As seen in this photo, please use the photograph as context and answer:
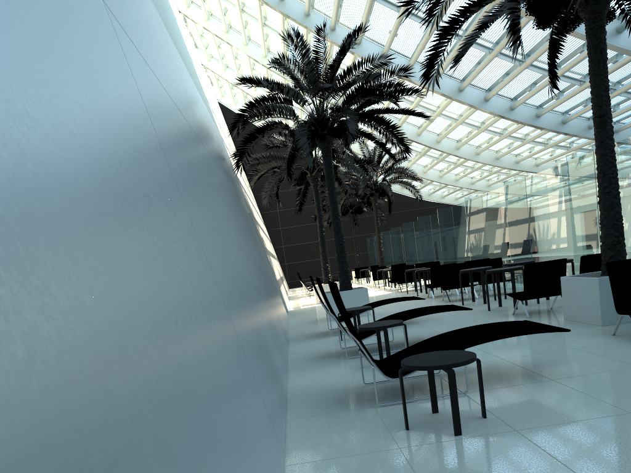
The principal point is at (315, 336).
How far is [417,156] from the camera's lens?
28218mm

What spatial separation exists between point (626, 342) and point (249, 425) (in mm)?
4871

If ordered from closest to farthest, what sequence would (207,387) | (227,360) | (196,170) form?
(207,387) → (227,360) → (196,170)

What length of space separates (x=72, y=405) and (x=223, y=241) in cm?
435

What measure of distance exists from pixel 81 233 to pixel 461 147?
84.0 ft

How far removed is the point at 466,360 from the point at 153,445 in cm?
279

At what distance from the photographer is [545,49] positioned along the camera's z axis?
46.6 ft

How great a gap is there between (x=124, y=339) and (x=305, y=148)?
34.5ft

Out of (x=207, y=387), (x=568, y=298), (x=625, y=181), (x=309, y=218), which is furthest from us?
(x=309, y=218)

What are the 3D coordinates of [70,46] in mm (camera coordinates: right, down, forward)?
(-996, -1180, 2185)

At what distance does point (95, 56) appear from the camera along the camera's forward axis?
259 centimetres

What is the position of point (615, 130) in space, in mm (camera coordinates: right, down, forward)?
(10495, -7185, 18769)

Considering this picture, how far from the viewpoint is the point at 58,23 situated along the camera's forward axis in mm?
2127

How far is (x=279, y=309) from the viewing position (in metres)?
11.5

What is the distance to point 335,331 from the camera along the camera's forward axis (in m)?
10.6

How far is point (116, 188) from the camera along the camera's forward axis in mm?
2067

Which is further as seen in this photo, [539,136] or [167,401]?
[539,136]

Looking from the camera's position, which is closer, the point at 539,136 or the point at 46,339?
the point at 46,339

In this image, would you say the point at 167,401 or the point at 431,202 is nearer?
the point at 167,401

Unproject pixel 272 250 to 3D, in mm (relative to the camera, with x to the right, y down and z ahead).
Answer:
(-2345, -4681, 29413)

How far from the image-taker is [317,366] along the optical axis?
719 cm

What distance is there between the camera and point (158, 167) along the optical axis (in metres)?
3.16

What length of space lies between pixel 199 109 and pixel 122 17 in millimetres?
6131
